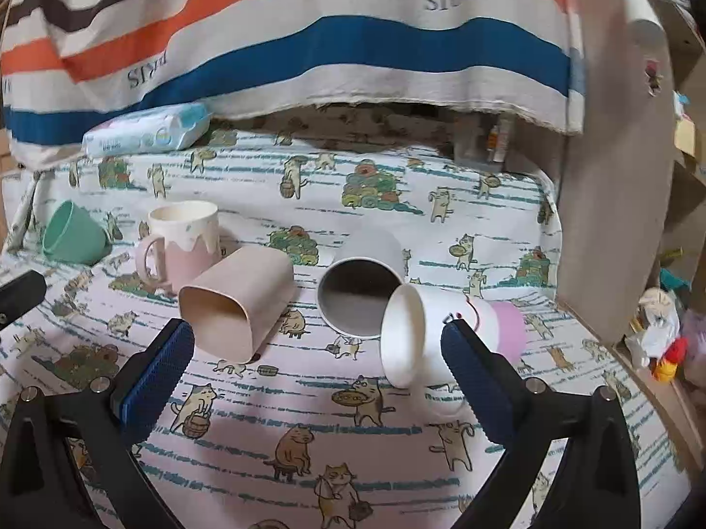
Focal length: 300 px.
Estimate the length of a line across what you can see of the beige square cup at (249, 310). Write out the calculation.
Real size ≈ 7.5 cm
Endpoints: (214, 264), (268, 335)
Size in the image = sqrt((268 - 214)^2 + (335 - 264)^2) = 89 px
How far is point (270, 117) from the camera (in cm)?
49.8
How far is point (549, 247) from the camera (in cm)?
36.3
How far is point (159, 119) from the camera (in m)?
0.359
